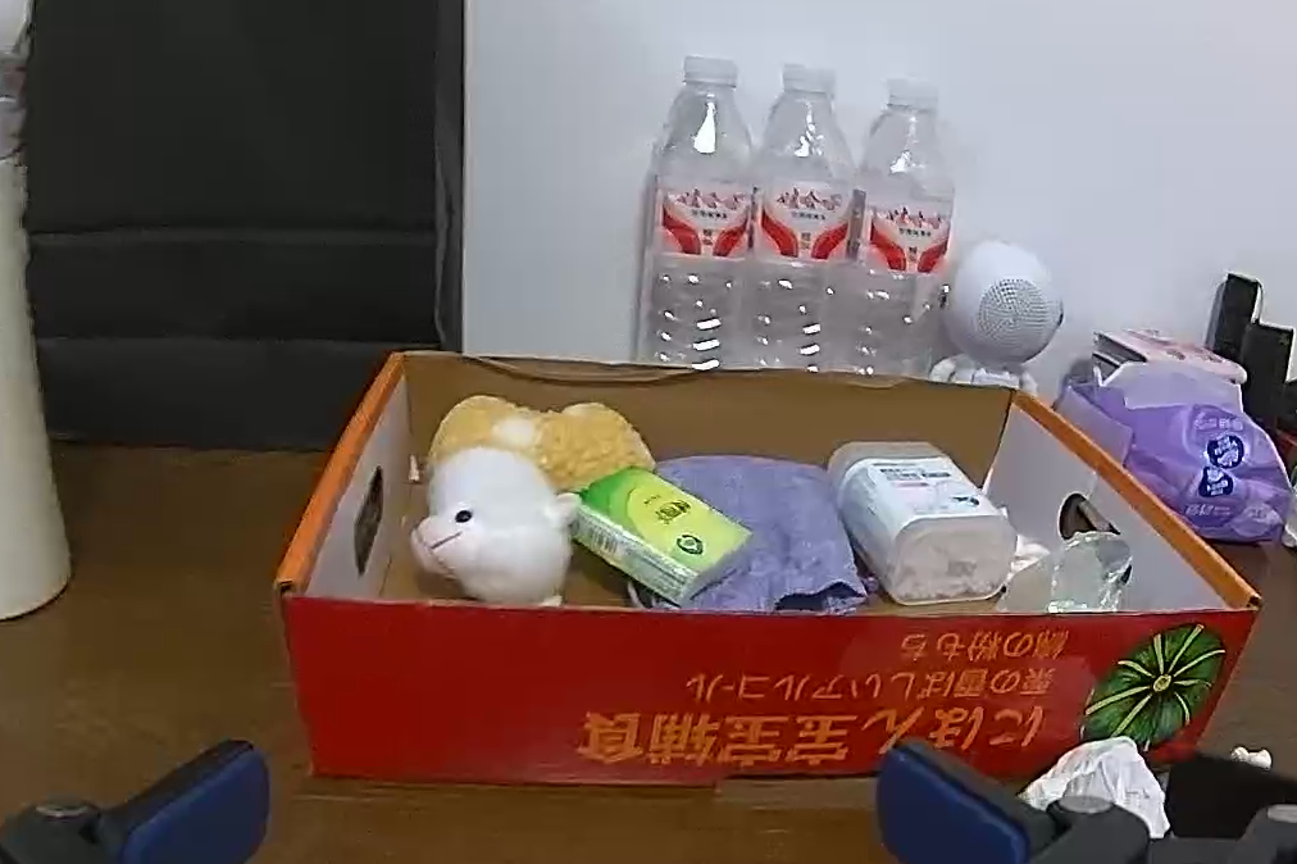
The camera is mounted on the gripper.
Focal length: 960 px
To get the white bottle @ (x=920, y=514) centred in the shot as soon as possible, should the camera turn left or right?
Right

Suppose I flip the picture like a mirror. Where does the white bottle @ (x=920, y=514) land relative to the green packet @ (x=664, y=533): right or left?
Left

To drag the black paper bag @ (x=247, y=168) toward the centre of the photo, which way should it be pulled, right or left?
Right

